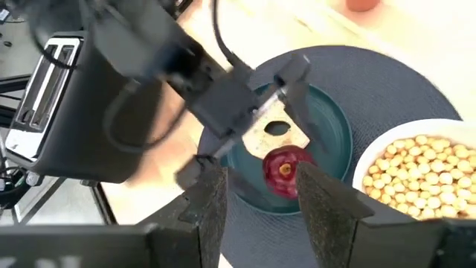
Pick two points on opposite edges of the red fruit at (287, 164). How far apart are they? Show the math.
Actual size ≈ 6.2 cm
Opposite edges: (273, 191), (297, 147)
Size in pixels = √((297 - 273)² + (191 - 147)²) = 50 px
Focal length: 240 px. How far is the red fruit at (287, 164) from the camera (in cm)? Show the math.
Depth = focal length × actual size / size in pixels = 240 × 6.2 / 50 = 29.8 cm
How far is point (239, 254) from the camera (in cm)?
36.6
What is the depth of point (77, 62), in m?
0.365
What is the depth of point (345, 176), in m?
0.323
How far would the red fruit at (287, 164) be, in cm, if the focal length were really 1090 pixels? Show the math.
Depth = focal length × actual size / size in pixels = 1090 × 6.2 / 50 = 135.2 cm
